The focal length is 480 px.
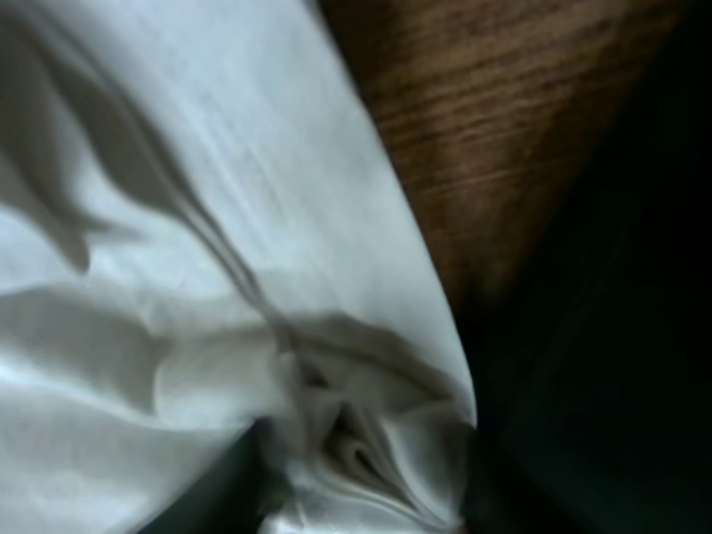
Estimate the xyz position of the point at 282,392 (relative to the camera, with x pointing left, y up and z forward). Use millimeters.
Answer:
(15, -26, 102)

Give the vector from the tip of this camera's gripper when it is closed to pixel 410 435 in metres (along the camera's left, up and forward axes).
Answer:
(-0.008, 0.000, 0.003)

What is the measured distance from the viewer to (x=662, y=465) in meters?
0.098

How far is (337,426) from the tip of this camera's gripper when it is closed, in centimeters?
0.9

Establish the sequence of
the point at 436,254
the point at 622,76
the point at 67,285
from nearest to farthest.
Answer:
the point at 622,76
the point at 436,254
the point at 67,285

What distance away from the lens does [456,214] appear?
80mm

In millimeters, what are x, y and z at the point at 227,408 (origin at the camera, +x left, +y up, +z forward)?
(28, -32, 108)

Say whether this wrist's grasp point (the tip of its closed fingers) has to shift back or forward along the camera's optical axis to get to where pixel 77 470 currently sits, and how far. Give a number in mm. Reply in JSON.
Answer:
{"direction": "forward", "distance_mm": 36}

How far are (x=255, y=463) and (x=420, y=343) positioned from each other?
3.8 cm

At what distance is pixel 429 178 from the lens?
0.078 meters

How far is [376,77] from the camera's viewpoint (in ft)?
0.230

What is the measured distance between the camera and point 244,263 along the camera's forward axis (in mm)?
93

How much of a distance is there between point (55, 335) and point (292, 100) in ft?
0.268

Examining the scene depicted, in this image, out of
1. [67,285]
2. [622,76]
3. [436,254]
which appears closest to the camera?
[622,76]

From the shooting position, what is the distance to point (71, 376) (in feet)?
0.375

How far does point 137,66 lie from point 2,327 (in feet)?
0.245

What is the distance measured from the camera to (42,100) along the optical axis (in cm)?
8.4

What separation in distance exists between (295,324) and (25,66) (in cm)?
6.5

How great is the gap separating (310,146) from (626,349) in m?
0.067

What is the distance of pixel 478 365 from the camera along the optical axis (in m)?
0.096

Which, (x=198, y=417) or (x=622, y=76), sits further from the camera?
(x=198, y=417)

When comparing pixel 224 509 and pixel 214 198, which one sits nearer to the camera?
pixel 224 509

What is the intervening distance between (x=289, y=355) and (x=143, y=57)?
61 millimetres

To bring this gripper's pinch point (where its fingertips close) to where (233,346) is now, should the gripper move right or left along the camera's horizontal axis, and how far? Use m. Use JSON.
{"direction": "left", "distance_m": 0.029}

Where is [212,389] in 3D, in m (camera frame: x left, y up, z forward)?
(0.032, -0.027, 0.108)

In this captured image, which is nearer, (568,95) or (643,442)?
(568,95)

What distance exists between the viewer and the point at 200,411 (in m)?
0.111
